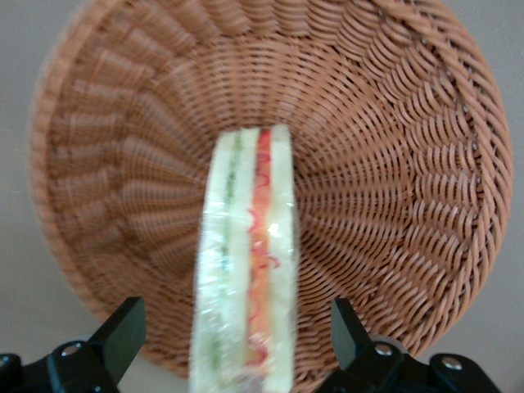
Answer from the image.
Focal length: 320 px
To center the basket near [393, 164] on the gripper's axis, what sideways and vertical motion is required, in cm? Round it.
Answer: right 10 cm; up 7 cm
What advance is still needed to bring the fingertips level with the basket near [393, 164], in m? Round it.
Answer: 0.06 m
